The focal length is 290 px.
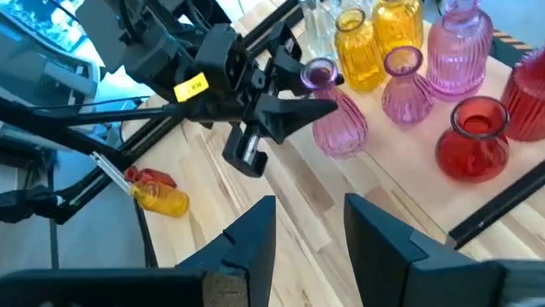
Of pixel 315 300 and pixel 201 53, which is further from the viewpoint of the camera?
pixel 315 300

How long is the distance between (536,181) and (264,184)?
0.439 m

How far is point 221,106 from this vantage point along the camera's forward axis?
0.329m

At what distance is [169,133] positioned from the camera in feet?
2.696

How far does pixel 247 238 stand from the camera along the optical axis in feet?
0.233

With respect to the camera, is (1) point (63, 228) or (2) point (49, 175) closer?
(1) point (63, 228)

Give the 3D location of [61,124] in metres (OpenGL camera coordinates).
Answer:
(-0.475, 0.065, -0.670)

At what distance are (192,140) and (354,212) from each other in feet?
2.359

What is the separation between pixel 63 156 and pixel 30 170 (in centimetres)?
50.9

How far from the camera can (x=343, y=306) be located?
1.504 ft

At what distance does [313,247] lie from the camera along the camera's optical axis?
51.8 cm

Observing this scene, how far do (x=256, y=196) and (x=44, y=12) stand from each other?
3.112 m

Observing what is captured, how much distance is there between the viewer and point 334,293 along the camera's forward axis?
18.60 inches

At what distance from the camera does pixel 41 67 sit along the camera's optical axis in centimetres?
169.7

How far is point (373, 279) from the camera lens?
0.076 meters

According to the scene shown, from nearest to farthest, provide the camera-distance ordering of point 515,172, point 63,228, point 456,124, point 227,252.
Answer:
point 227,252, point 456,124, point 515,172, point 63,228

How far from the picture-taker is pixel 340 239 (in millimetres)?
502

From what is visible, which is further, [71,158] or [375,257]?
[71,158]

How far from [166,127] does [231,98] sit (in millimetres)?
564

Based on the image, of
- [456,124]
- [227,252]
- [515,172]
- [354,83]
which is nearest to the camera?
[227,252]

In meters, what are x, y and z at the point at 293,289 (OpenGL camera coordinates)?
(0.037, -0.237, -0.504)

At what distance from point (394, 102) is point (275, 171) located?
0.323 m

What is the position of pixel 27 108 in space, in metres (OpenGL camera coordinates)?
(-0.512, 0.094, -0.624)
